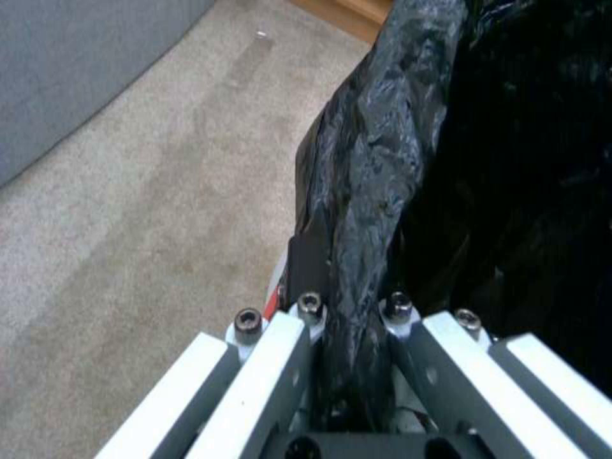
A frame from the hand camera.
**Question:** Is the spot at pixel (201, 97) less than 0.4 m from the camera?
a: Yes
b: No
**Answer:** b

**Question:** For this image, is the spot at pixel (212, 233) less than 1 m away from the camera?
a: Yes
b: No
**Answer:** a

**Question:** Depth reading at the spot at pixel (174, 287)?
a: 0.413 m
b: 0.291 m
c: 0.834 m
d: 0.587 m
**Answer:** a

